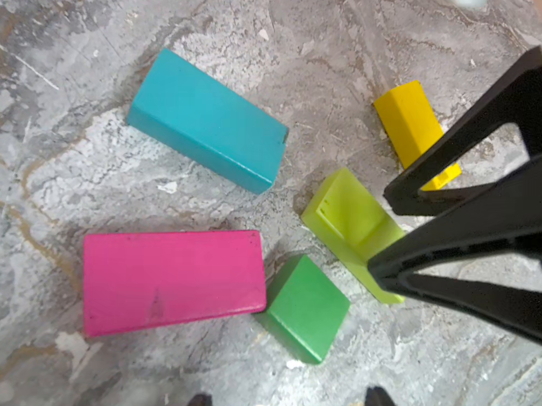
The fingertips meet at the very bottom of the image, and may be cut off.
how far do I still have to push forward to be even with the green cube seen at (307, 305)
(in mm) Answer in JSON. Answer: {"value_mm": 47}
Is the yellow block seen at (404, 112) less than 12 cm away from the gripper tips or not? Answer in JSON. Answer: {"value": false}
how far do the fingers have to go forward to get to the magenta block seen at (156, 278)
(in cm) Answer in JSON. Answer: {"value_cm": 2.8}
